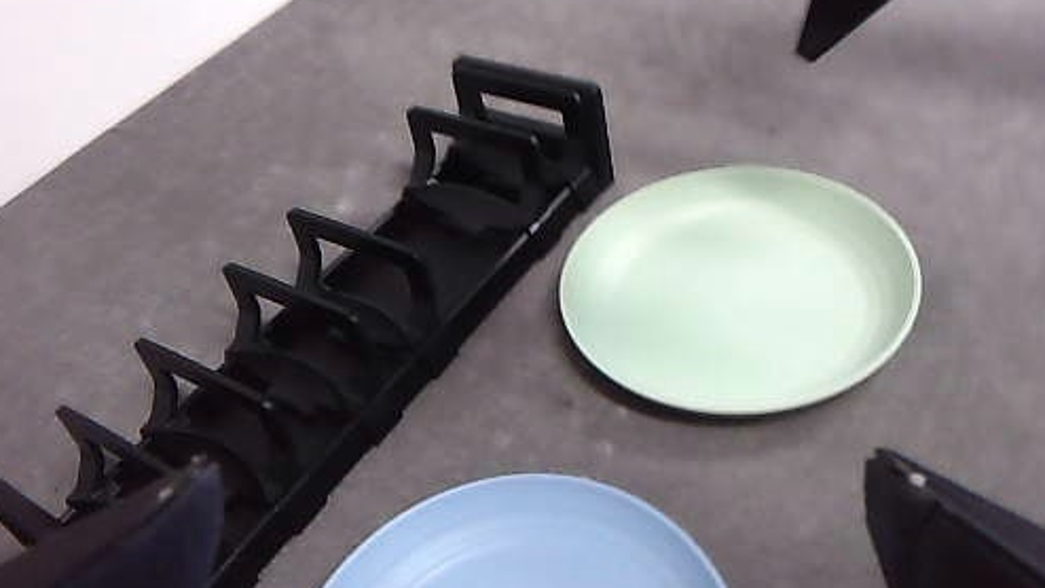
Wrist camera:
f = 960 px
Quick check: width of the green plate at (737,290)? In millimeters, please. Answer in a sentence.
The span of the green plate at (737,290) from edge to edge is 202 millimeters.
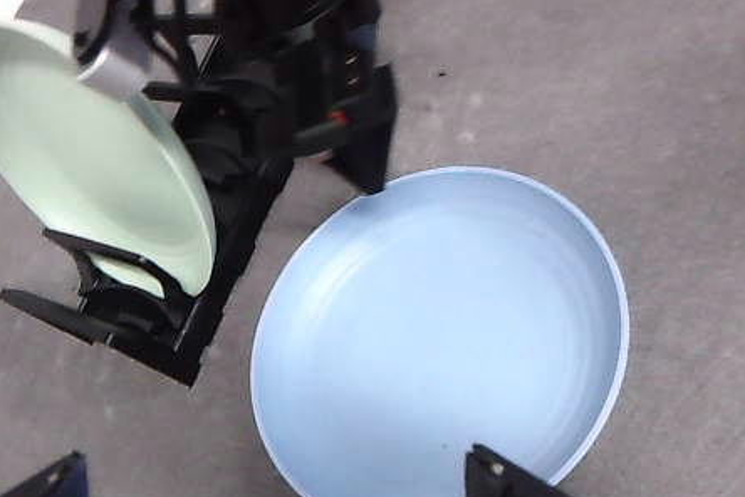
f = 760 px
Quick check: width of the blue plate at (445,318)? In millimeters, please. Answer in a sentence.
The span of the blue plate at (445,318) from edge to edge is 197 millimeters.
